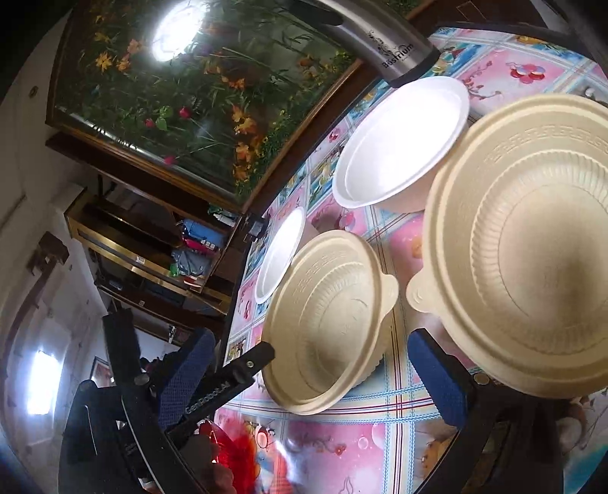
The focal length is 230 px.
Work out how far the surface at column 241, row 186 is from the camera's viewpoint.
~146.4 cm
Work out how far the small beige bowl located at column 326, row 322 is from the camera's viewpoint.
~22.8 cm
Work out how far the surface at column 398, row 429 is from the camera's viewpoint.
~11.2 cm
